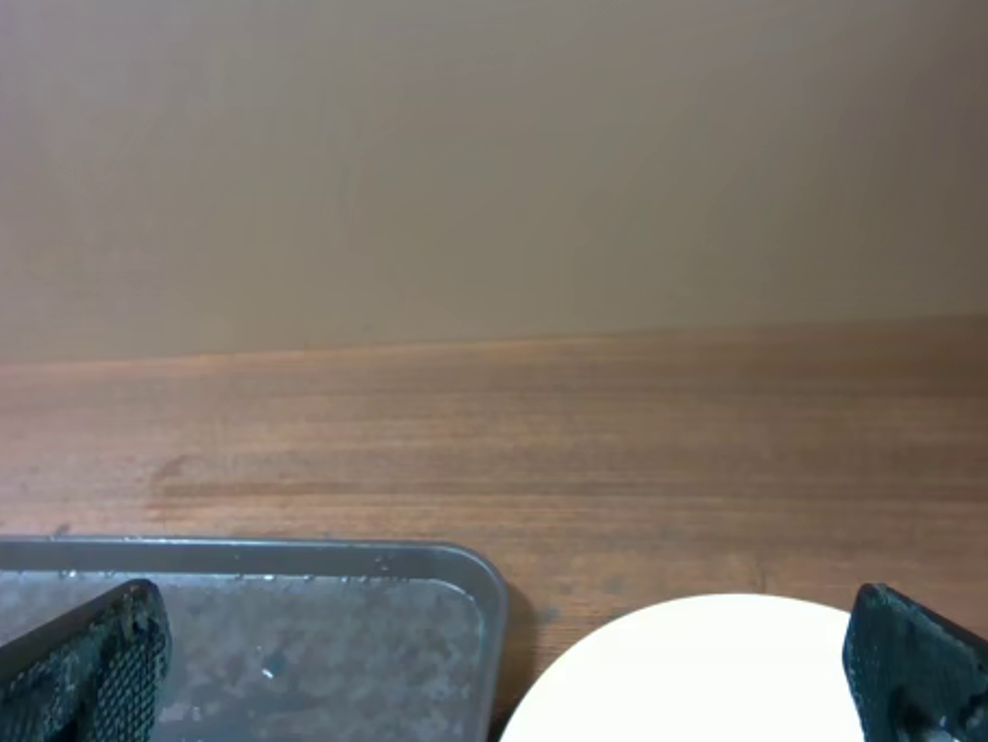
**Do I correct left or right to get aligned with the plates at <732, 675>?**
right

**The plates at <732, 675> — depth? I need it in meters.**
0.280 m

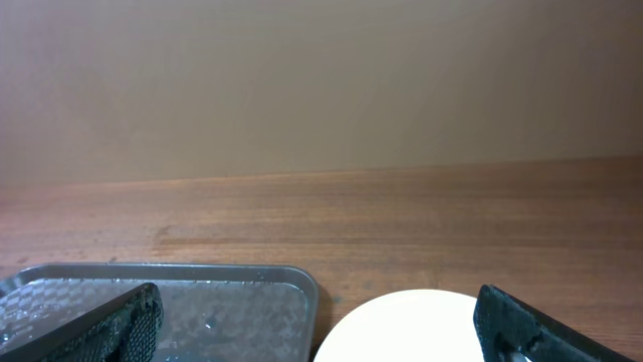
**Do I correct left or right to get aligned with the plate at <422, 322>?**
right

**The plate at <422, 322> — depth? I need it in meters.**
0.282 m

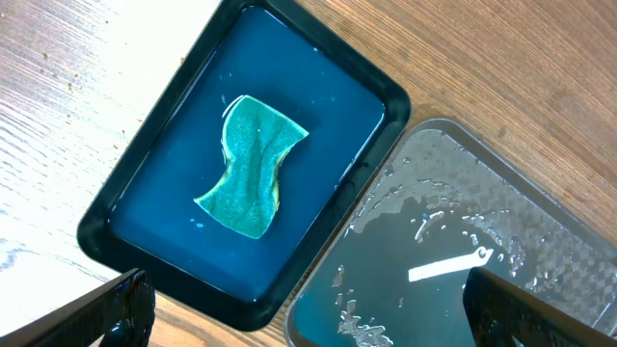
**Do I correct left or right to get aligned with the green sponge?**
left

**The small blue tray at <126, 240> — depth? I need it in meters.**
0.293 m

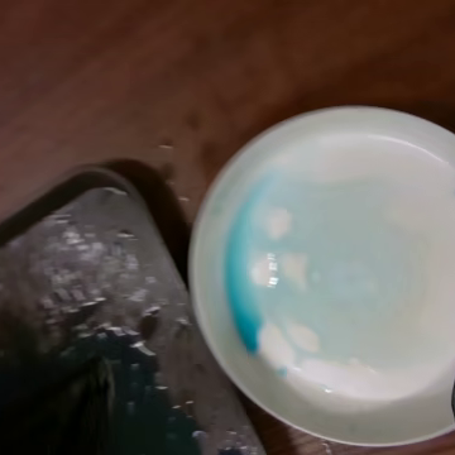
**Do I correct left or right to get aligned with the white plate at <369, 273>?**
right

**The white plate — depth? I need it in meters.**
0.241 m

